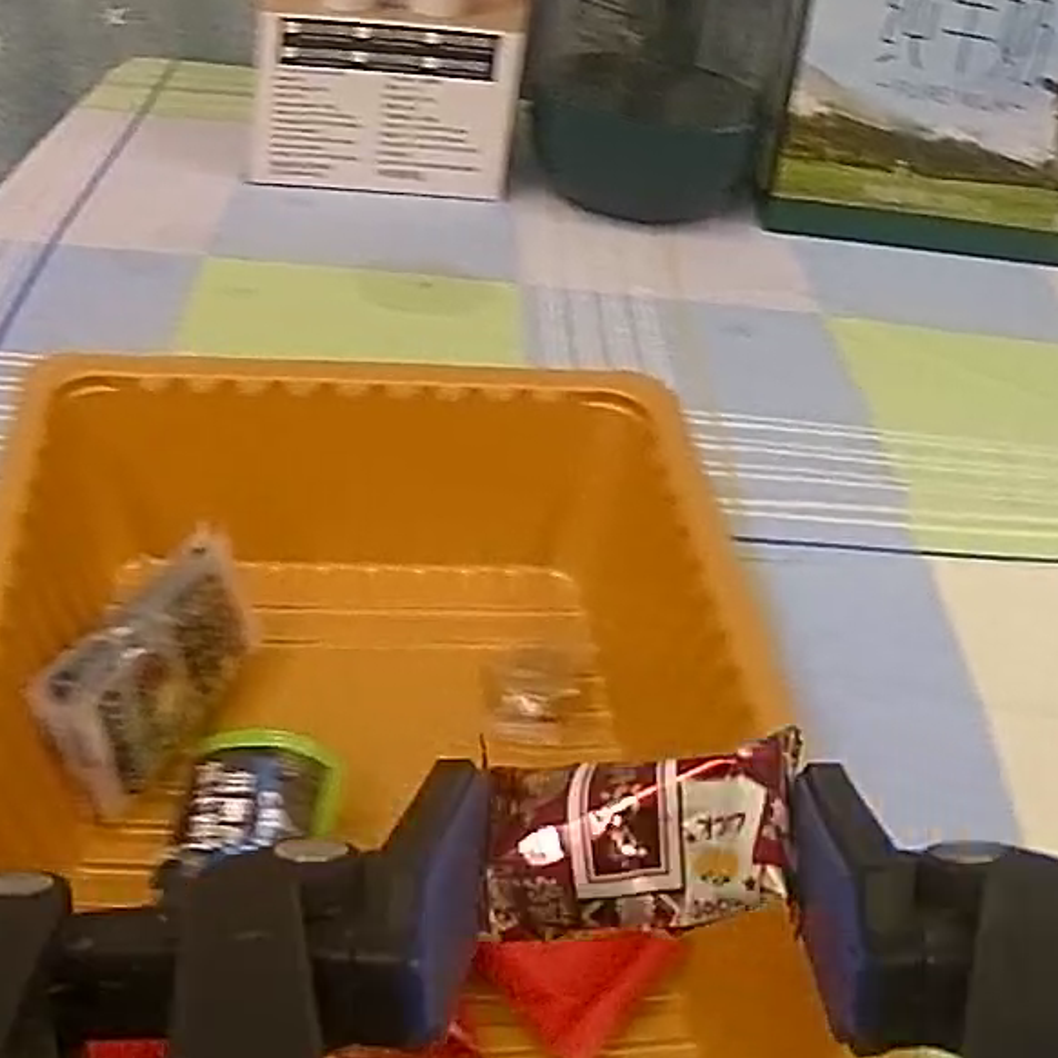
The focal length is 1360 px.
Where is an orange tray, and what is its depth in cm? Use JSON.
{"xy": [355, 424], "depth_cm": 43.6}
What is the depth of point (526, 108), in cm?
71.3
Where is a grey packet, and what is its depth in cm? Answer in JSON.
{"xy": [146, 669], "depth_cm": 34.7}
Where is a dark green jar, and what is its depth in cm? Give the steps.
Location: (664, 51)
Opposite edges: (560, 46), (756, 65)
Apparent span = sqrt((756 - 560)^2 + (65 - 46)^2) = 197 px
Actual span ≈ 10.0 cm
Depth = focal length * actual span / apparent span = 1360 * 10.0 / 197 = 69.0 cm
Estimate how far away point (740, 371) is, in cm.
60.4
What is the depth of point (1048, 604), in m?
0.503
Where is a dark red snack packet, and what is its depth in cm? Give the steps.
Location: (640, 837)
Opposite edges: (631, 762), (652, 929)
Apparent span = sqrt((652 - 631)^2 + (929 - 762)^2) = 168 px
Actual span ≈ 1.9 cm
Depth = focal length * actual span / apparent span = 1360 * 1.9 / 168 = 15.4 cm
